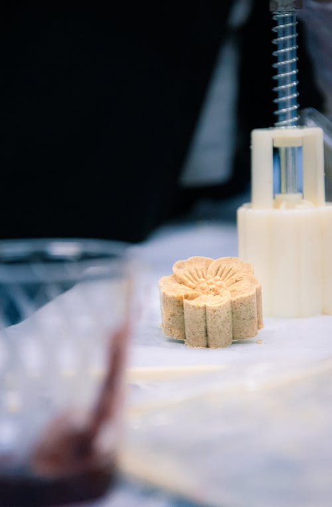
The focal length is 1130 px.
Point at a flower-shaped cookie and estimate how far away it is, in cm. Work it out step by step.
Position in the image: (211, 301)
Opposite edges: (161, 302), (260, 300)
Apparent size = √((260 - 161)² + (302 - 300)²) = 99 px
Physical size ≈ 4.5 cm
Distance = focal length · physical size / apparent size = 1130 · 4.5 / 99 = 51.4 cm
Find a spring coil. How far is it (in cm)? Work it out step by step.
Position in the image: (285, 70)
Opposite edges: (284, 12), (287, 125)
Apparent size = √((287 - 284)² + (125 - 12)²) = 113 px
Physical size ≈ 5.6 cm
Distance = focal length · physical size / apparent size = 1130 · 5.6 / 113 = 56.0 cm
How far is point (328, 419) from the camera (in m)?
0.37
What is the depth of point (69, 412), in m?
0.32
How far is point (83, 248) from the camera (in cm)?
35.5
